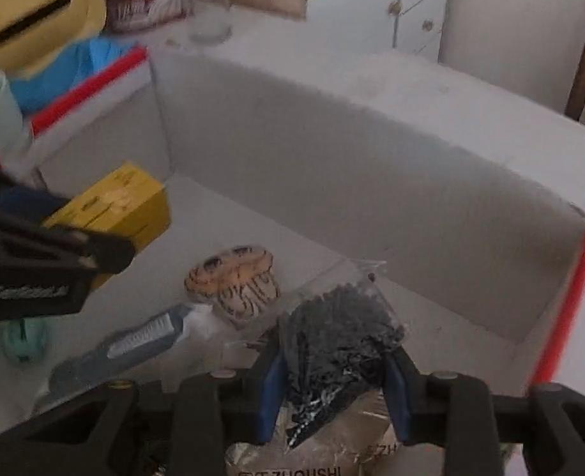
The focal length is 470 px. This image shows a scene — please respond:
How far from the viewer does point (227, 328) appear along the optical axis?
23.1 cm

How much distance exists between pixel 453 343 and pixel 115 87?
0.25 metres

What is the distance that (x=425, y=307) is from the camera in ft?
0.88

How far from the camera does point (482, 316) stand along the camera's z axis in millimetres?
251

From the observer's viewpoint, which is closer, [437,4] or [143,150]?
[143,150]

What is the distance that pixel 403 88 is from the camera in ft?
1.36

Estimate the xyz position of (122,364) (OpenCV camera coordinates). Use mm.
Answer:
(-74, 54, 193)

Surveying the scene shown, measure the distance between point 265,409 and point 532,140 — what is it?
0.36 meters

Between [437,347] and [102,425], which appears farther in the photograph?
[437,347]

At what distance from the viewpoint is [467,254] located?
22.8cm

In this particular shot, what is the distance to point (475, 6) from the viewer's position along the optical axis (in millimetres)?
946

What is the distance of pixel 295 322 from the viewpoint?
0.434 ft

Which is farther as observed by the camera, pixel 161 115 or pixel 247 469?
pixel 161 115

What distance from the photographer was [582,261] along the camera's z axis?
0.523 ft

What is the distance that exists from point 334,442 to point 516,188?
13.7cm

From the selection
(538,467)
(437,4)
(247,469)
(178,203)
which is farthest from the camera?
(437,4)

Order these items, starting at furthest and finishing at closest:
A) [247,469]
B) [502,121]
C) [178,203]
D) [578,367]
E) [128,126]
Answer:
[502,121] → [178,203] → [128,126] → [578,367] → [247,469]

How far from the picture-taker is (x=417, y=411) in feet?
0.30

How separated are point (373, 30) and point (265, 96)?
551 millimetres

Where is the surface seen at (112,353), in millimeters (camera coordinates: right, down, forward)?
(-81, 50, 197)

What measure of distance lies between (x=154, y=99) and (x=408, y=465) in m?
0.27

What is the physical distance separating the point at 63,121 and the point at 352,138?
16.6 cm

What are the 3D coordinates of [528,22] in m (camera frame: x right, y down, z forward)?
(0.518, -0.489, 0.895)
